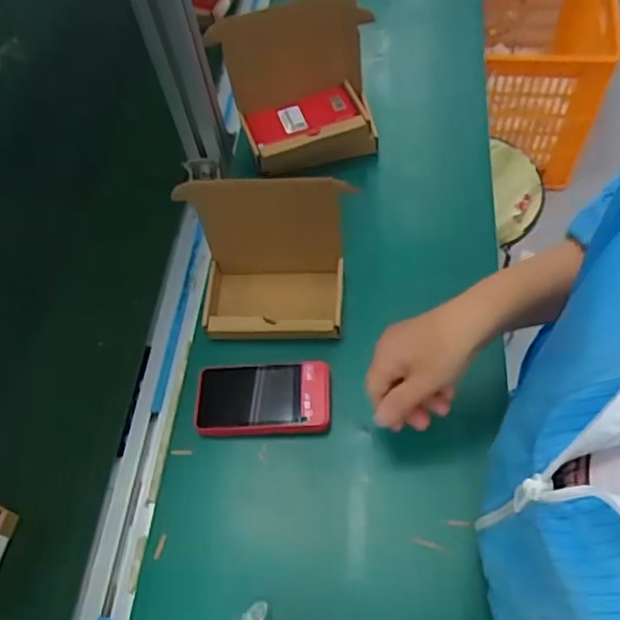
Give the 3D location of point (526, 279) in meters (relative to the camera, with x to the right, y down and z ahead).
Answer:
(0.147, -0.021, 0.405)

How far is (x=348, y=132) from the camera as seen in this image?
683 mm

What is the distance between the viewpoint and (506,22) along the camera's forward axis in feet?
7.66

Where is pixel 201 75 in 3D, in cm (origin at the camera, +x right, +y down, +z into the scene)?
(-10.6, -22.9, 58.2)

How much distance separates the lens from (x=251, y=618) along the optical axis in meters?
0.45

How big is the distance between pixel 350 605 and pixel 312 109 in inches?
20.59

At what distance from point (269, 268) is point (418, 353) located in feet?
0.78

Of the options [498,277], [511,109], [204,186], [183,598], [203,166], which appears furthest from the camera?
[511,109]

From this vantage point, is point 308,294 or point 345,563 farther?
point 308,294

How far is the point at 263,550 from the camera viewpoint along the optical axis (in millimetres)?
495

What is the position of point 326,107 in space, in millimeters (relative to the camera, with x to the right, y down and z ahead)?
(19, -238, 698)

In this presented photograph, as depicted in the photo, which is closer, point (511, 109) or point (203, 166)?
point (203, 166)

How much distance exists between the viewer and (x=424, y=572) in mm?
482

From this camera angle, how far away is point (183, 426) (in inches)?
21.70

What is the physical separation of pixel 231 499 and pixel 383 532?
13.3cm

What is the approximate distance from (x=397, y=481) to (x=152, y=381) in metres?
0.26

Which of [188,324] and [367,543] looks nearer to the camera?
[367,543]

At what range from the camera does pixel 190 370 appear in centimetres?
57.7

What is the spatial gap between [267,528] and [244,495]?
3.4 cm

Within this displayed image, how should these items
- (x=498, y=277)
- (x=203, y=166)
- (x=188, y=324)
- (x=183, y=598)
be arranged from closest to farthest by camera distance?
(x=498, y=277) → (x=183, y=598) → (x=188, y=324) → (x=203, y=166)

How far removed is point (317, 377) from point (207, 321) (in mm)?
123

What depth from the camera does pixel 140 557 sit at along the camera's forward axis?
0.50 metres

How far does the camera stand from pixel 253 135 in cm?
67.8
